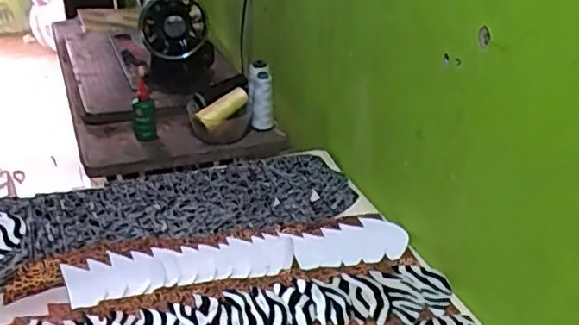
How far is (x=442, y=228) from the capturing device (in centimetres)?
87.2

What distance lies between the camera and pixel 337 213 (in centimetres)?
99.9

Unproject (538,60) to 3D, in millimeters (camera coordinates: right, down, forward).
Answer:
(262, -107, 657)

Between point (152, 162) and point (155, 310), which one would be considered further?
point (152, 162)

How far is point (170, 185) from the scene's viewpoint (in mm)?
1022

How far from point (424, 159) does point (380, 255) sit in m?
0.152

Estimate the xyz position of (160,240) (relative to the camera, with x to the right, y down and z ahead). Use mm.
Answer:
(-189, 116, 901)

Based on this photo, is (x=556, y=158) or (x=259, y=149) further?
(x=259, y=149)

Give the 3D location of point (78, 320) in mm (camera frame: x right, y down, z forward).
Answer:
(-262, 195, 753)

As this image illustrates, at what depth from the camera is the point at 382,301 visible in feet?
2.649

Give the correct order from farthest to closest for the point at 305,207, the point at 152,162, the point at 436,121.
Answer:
the point at 152,162 > the point at 305,207 > the point at 436,121

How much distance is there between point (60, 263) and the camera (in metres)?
0.838

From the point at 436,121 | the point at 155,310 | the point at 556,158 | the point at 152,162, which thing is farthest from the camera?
the point at 152,162

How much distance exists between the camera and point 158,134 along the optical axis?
3.964 feet

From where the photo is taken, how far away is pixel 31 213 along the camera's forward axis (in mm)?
924

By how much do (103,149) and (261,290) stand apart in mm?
544

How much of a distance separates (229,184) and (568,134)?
0.551 metres

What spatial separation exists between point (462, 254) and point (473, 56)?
0.268 meters

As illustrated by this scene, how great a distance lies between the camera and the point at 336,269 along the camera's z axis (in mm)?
859

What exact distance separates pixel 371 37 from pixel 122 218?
48.5 centimetres

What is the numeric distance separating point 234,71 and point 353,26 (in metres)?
0.505

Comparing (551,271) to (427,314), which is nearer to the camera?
(551,271)

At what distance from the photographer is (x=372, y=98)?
1.045 metres
